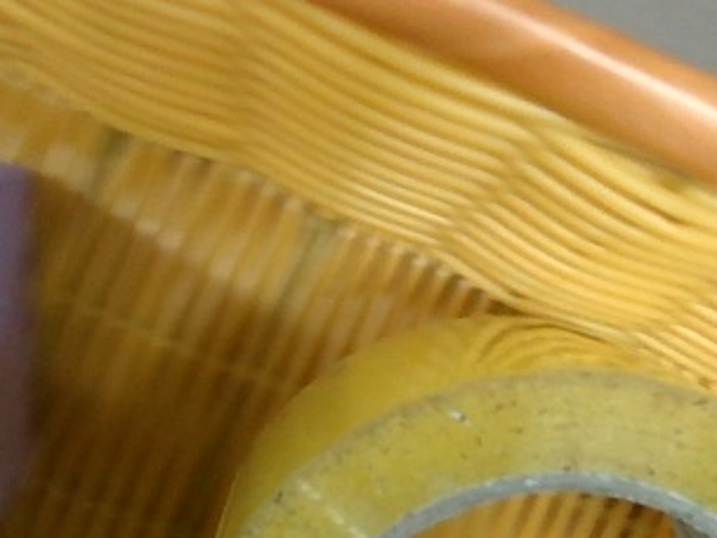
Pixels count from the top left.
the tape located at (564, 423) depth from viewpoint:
4.7 inches.
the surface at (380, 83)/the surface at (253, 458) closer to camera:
The surface at (380, 83).
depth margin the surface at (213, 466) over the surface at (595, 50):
3.0 inches.
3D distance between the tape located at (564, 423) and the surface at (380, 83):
2.0 inches.
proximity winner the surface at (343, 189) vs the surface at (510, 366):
The surface at (510, 366).
